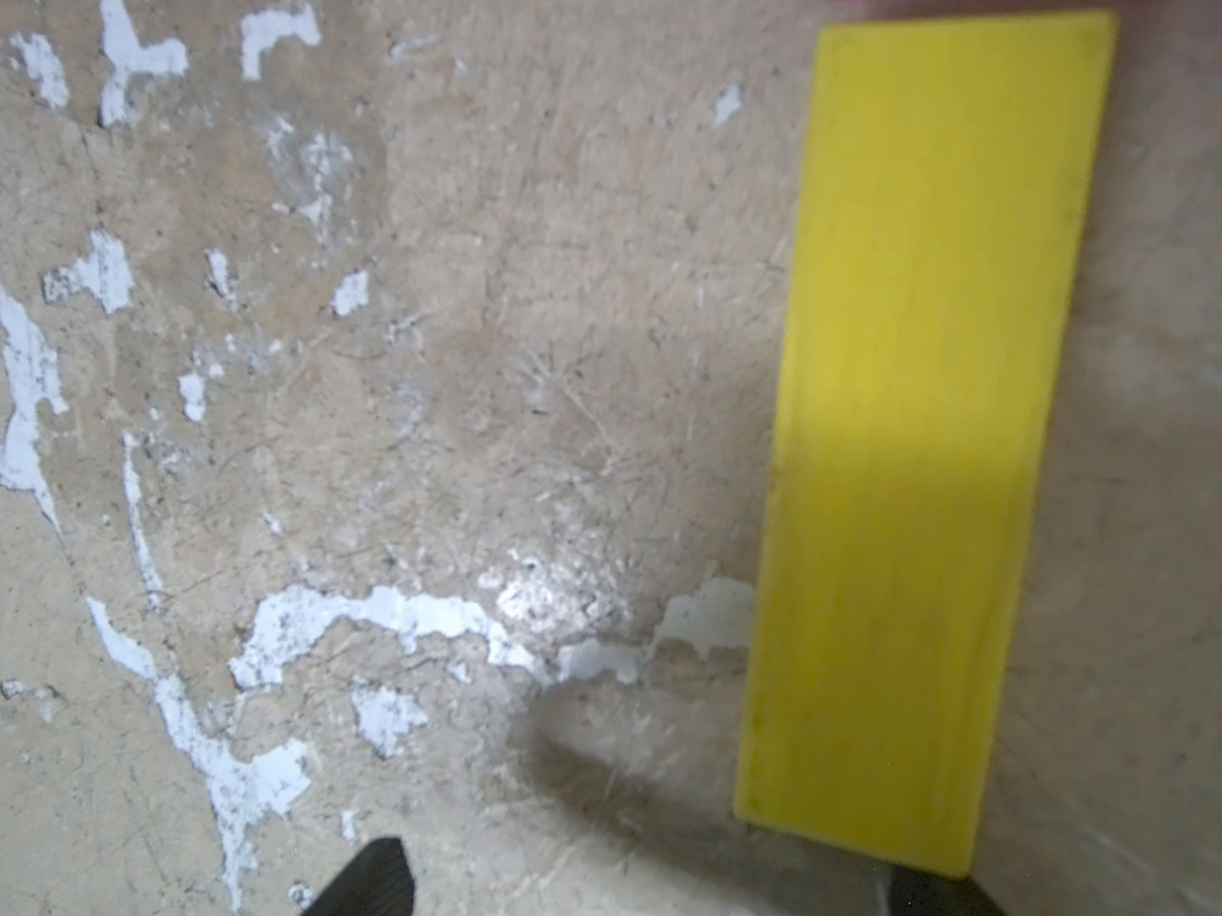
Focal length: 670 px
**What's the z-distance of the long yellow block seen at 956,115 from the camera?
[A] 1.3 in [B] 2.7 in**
B

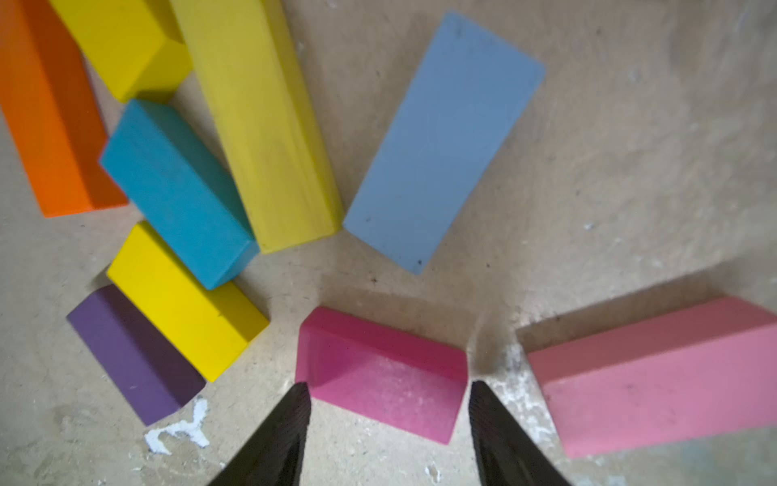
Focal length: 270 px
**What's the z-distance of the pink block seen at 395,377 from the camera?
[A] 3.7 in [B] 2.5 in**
A

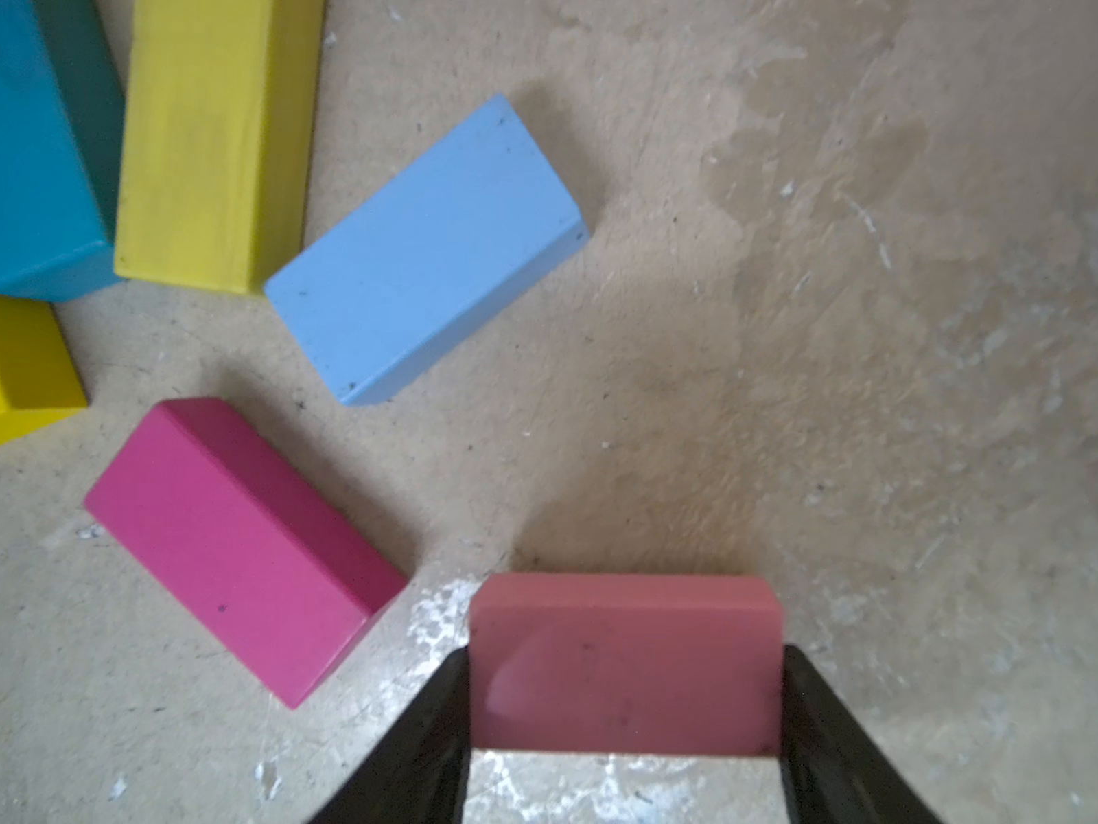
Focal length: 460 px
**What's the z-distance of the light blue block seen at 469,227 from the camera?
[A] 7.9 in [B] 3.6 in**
B

